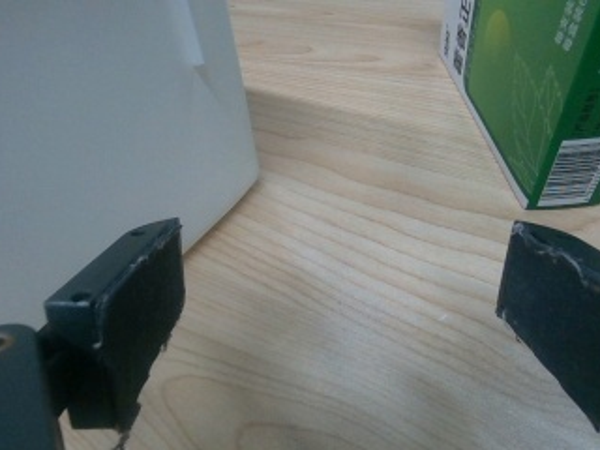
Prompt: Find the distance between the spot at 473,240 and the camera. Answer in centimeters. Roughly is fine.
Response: 15 cm

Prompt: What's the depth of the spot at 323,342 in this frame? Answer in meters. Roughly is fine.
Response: 0.13 m

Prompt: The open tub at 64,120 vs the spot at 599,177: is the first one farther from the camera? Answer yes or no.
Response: no

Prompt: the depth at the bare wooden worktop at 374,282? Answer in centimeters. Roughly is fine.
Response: 15 cm

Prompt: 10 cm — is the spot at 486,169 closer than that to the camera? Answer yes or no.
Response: no

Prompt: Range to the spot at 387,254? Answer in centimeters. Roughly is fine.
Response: 15 cm

